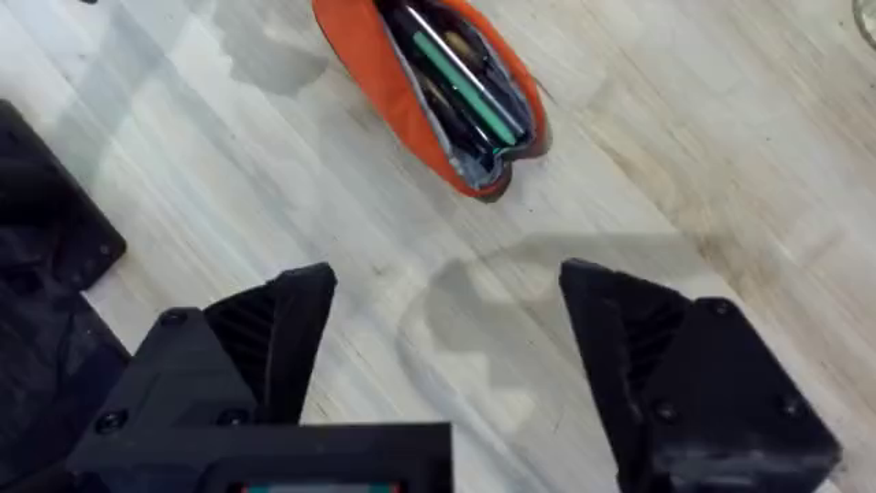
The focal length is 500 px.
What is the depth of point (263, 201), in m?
0.457
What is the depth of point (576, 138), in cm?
41.3
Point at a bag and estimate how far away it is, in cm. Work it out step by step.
Location: (440, 73)
Endpoints: (383, 117), (492, 27)
Size in the image = sqrt((492 - 383)^2 + (117 - 27)^2) = 141 px
Actual size ≈ 10.3 cm
Depth = focal length * actual size / size in the image = 500 * 10.3 / 141 = 36.5 cm
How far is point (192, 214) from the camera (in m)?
0.468
